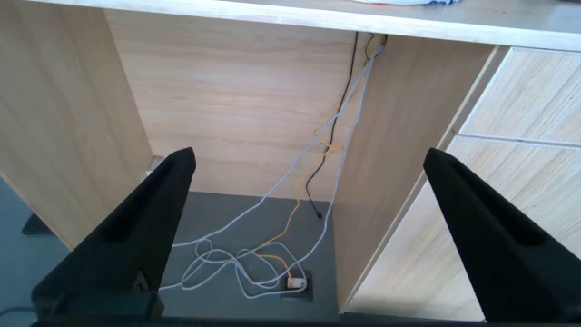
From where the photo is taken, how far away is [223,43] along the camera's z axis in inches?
33.09

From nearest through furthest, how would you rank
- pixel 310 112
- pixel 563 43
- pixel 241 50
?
1. pixel 563 43
2. pixel 241 50
3. pixel 310 112

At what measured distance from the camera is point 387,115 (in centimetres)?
70.4

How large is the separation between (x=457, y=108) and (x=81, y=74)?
821 mm

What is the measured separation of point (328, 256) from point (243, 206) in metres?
0.395

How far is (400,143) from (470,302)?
551 millimetres

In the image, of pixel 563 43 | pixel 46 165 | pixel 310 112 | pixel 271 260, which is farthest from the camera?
pixel 271 260

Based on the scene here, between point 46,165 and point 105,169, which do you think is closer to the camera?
point 46,165

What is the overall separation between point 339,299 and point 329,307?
53mm

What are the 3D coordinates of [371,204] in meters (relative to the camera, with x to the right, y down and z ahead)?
(0.204, 0.091, 0.760)

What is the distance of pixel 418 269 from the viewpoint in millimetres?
704

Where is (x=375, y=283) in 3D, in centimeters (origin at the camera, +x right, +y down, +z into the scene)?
(22.1, 29.8, 78.5)

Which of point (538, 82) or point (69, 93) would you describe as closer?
point (538, 82)

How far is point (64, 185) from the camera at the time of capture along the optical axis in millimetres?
710

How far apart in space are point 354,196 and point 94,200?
28.82 inches

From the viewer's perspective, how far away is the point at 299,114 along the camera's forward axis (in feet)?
3.266

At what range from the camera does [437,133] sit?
0.472 metres

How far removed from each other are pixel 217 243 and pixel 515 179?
0.967 metres

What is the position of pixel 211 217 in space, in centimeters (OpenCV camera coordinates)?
(-31.6, 19.9, 122.7)

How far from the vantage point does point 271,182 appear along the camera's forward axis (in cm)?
124.0

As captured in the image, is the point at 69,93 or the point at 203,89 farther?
the point at 203,89

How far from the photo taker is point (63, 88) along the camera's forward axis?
68.7cm

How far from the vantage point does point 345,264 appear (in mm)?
984
